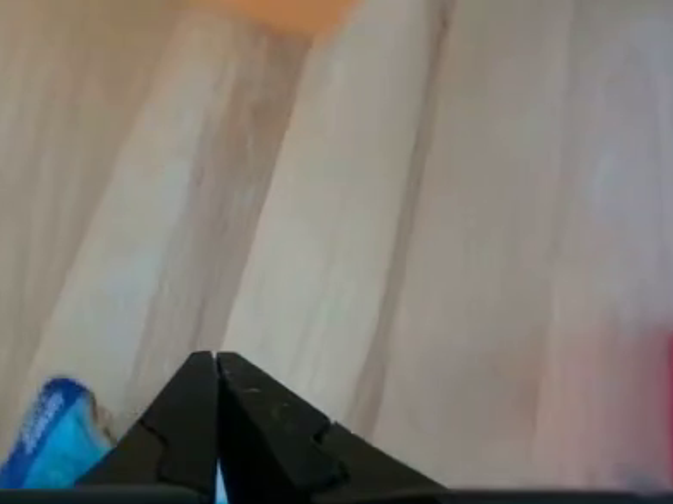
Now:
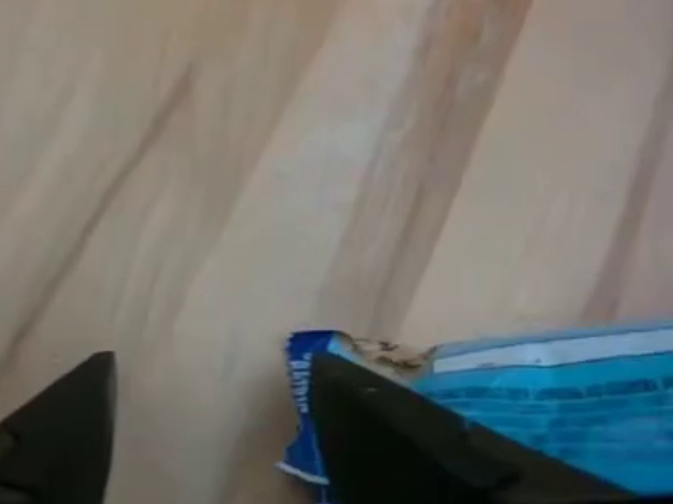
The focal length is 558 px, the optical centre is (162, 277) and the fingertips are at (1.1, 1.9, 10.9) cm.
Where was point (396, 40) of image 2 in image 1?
[172, 176]
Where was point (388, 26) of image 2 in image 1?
[164, 164]
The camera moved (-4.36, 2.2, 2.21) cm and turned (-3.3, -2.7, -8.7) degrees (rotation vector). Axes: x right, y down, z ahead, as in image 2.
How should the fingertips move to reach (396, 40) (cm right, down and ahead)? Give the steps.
Match in image 1: (172, 176)
Lens distortion: small
Without the rotation = (172, 176) rotated by (3.3, 2.7, 8.7) degrees = (216, 147)
Parallax in x = 216 - 396 = -180 px
Pixels from centre = 216 - 162 = 54 px
Depth = (focal length * move right - pixels from centre * move ahead) / parallax = (558 * (-4.36) - 54 * 2.21) / (-180) = (-2432.88 - 119.34) / (-180) = -2552.22 / (-180) = 14.2 cm
Right of the camera = (x - centre x) * depth / focal length = (396 - 162) * 14.2 / 558 = 6.0 cm
Down from the camera = (y - centre y) * depth / focal length = (40 - 277) * 14.2 / 558 = -6.0 cm
From the fingertips = (right, down, depth) - fingertips = (6.0, -6.0, 14.2) - (1.1, 1.9, 10.9) = (4.9, -7.9, 3.3) cm
Is that point where the fingertips would close? no
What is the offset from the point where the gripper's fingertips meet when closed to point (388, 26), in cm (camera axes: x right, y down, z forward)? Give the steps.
Match in image 1: (164, 164)
Lens distortion: small
Without the rotation = (164, 164) rotated by (3.3, 2.7, 8.7) degrees = (210, 134)
Parallax in x = 210 - 388 = -178 px
Pixels from centre = 210 - 162 = 48 px
Depth = (focal length * move right - pixels from centre * move ahead) / parallax = (558 * (-4.36) - 48 * 2.21) / (-178) = (-2432.88 - 106.08) / (-178) = -2538.96 / (-178) = 14.3 cm
Right of the camera = (x - centre x) * depth / focal length = (388 - 162) * 14.3 / 558 = 5.8 cm
Down from the camera = (y - centre y) * depth / focal length = (26 - 277) * 14.3 / 558 = -6.4 cm
From the fingertips = (right, down, depth) - fingertips = (5.8, -6.4, 14.3) - (1.1, 1.9, 10.9) = (4.7, -8.3, 3.4) cm
Is that point where the fingertips would close? no
